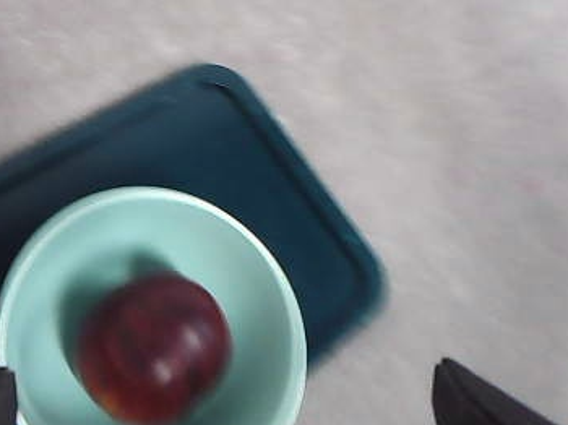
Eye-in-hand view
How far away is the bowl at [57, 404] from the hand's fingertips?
209 mm

